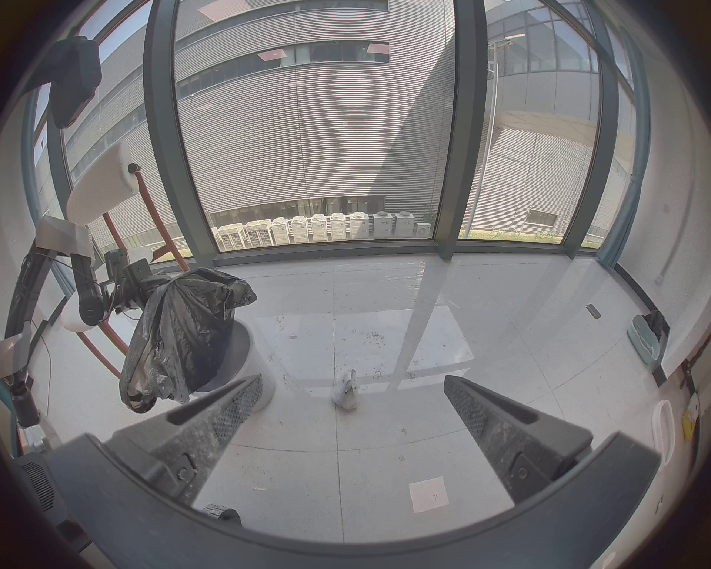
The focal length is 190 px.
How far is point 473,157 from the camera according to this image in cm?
68.2

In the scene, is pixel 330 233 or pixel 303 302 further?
pixel 330 233

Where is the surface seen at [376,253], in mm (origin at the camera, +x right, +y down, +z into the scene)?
(118, -194, 1119)

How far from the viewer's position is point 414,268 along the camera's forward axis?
1.011m

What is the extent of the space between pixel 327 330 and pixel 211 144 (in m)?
1.089

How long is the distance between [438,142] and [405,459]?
1280 millimetres

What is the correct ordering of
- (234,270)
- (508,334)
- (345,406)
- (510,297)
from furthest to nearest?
(234,270)
(510,297)
(508,334)
(345,406)

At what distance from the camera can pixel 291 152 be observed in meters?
0.792

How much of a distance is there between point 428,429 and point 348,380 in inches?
11.02

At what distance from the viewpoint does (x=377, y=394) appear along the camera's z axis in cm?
54.9

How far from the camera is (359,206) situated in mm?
1007

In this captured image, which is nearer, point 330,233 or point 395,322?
point 395,322

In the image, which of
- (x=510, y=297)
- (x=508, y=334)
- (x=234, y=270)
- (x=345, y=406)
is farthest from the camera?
(x=234, y=270)

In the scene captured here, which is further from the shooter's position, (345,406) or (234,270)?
(234,270)

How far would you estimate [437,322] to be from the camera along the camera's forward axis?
2.429 feet

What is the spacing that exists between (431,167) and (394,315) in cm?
78.4

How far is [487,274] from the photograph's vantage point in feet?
3.128

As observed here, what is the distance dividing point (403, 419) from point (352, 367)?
0.233 metres

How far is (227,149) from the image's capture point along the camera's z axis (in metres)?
0.725

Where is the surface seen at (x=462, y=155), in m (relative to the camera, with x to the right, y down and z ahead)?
(0.488, -0.598, 0.703)

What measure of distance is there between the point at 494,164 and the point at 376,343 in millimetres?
1153

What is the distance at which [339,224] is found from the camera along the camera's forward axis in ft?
3.513

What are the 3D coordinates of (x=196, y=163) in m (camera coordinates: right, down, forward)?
(-0.860, -0.660, 0.730)
